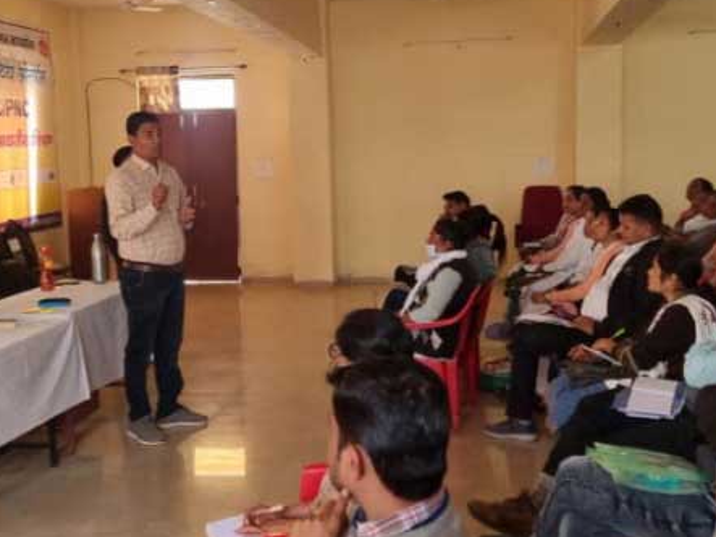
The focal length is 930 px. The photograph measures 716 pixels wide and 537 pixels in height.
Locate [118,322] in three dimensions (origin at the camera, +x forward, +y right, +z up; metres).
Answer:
(4.46, -1.14, -0.26)

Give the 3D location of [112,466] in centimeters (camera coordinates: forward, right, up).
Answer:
(387, -101, -82)

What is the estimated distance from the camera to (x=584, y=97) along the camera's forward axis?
8157 mm

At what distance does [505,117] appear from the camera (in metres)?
8.63

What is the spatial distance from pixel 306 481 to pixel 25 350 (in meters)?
1.71

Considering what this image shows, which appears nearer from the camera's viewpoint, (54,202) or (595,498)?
(595,498)

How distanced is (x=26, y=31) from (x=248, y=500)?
6048 millimetres

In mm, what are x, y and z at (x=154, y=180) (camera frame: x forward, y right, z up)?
(4177, -913, 395)

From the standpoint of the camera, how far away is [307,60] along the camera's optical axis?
8496 millimetres

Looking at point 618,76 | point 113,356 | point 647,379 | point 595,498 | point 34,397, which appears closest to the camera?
point 595,498

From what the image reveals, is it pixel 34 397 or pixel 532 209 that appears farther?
pixel 532 209

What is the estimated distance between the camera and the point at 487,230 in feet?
19.4

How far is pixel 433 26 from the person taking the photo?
8.56 meters

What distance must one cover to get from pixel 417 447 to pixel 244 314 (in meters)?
5.92

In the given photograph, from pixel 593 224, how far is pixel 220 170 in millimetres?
4896

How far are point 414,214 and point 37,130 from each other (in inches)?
140

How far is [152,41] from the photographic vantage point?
353 inches

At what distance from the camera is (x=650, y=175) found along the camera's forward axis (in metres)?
8.35

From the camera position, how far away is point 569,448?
9.99ft

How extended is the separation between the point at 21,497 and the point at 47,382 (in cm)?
44

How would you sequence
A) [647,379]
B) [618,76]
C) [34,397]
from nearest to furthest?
[647,379]
[34,397]
[618,76]

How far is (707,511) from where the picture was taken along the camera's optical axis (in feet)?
7.52
